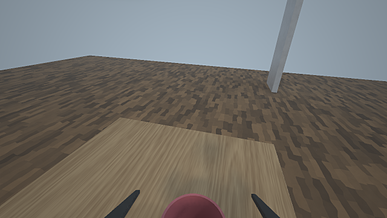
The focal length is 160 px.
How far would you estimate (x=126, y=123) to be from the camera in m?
0.53

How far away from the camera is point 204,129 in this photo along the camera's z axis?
62.43 inches

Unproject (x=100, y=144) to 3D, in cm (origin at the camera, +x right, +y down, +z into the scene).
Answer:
(-25.2, 9.6, 43.1)

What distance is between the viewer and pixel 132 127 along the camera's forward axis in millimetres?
509

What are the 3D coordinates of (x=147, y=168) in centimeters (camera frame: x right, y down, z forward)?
(-10.5, 13.7, 36.3)

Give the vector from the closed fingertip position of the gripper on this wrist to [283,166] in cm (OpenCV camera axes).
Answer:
(67.0, 34.7, 103.4)

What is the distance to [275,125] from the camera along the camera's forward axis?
1.70 metres

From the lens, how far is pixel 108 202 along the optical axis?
291 millimetres

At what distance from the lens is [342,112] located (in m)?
2.03

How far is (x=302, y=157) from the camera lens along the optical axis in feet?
4.20

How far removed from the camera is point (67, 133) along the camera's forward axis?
1.44m

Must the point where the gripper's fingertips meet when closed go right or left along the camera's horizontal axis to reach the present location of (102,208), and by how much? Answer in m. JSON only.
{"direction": "left", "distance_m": 0.162}

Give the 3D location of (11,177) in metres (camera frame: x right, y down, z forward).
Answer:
(-1.174, 0.438, 1.021)

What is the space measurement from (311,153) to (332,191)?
0.37 metres

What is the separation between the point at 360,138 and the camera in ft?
5.06

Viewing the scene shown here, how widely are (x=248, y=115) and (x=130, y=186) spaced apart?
5.723ft

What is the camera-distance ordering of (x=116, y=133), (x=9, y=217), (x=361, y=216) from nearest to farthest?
(x=9, y=217) < (x=116, y=133) < (x=361, y=216)

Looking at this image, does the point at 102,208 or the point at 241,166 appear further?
the point at 241,166

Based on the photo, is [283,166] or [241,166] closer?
[241,166]

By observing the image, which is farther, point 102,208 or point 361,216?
point 361,216

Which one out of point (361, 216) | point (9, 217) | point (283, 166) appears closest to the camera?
point (9, 217)

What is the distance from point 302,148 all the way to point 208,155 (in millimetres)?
1347

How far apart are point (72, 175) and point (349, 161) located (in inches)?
69.79

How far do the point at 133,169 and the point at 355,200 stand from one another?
133.3 centimetres

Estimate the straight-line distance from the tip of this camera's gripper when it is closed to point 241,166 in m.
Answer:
0.26

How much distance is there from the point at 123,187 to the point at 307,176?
4.157ft
